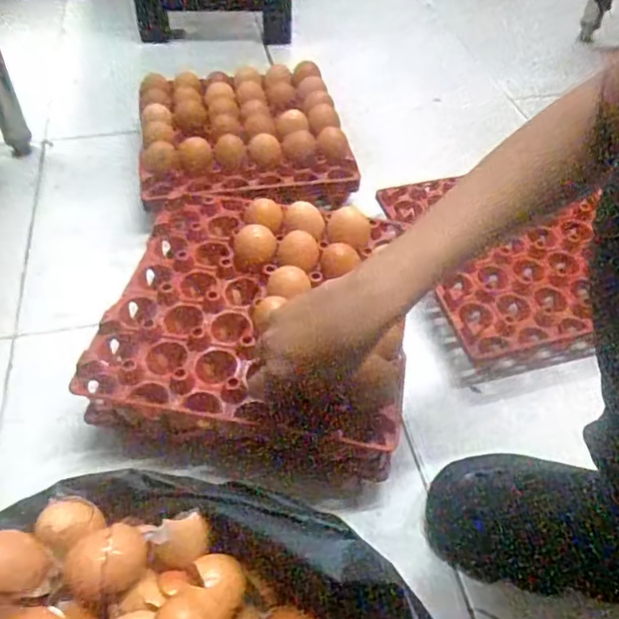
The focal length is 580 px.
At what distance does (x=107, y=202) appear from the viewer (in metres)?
0.88

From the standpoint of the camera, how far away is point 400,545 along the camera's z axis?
1.711 ft

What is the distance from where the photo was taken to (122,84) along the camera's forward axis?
119.3cm

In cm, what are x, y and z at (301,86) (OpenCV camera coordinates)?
(-1.3, -34.1, 87.8)

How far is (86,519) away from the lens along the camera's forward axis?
0.41m

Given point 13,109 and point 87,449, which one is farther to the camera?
point 13,109

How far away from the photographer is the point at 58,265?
838 mm

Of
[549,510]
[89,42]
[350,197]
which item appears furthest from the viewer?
[89,42]

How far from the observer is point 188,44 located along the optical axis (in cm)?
110.8

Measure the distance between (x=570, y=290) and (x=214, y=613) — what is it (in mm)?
509

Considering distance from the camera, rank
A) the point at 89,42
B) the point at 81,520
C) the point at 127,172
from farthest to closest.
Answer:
1. the point at 89,42
2. the point at 127,172
3. the point at 81,520

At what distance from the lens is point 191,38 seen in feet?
3.66

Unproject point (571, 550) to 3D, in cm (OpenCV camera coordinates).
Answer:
(20.1, 18.5, 45.2)

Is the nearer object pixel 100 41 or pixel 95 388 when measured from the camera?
pixel 95 388

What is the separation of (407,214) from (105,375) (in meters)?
0.42

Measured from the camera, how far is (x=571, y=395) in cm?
61.5

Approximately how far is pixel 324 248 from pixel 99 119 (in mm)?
885

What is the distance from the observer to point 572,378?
0.64 meters

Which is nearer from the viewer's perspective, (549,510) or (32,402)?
(549,510)

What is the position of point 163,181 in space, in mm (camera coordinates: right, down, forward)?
(-182, -160, 718)

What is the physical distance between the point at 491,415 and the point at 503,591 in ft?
0.57

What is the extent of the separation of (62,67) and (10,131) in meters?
0.38

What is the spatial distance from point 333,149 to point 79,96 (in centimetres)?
71.4
